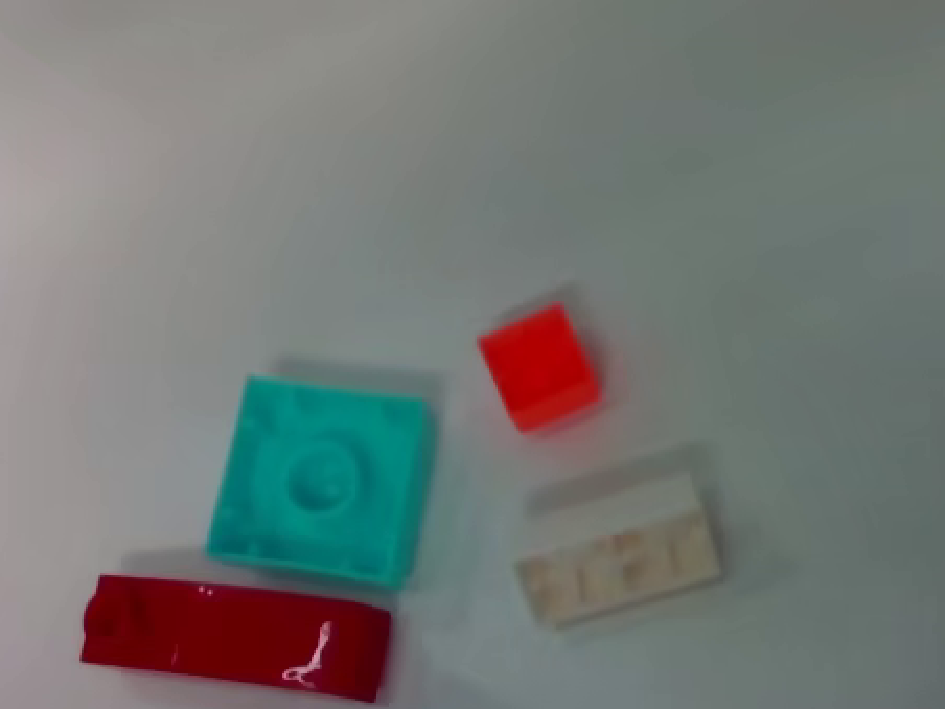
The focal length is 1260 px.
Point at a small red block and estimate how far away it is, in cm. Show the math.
Position in the image: (536, 360)
Edge pixels: (519, 320), (563, 417)
Size in pixels = √((563 - 519)² + (417 - 320)²) = 107 px
Real size ≈ 1.8 cm
Distance from the camera = focal length × real size / size in pixels = 1260 × 1.8 / 107 = 21.2 cm
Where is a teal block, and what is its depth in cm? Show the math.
Position in the image: (327, 475)
Edge pixels: (229, 464), (425, 496)
Size in pixels = √((425 - 229)² + (496 - 464)²) = 199 px
Real size ≈ 3.2 cm
Distance from the camera = focal length × real size / size in pixels = 1260 × 3.2 / 199 = 20.3 cm
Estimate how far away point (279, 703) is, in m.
0.211
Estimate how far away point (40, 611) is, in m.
0.220
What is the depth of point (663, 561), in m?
0.209
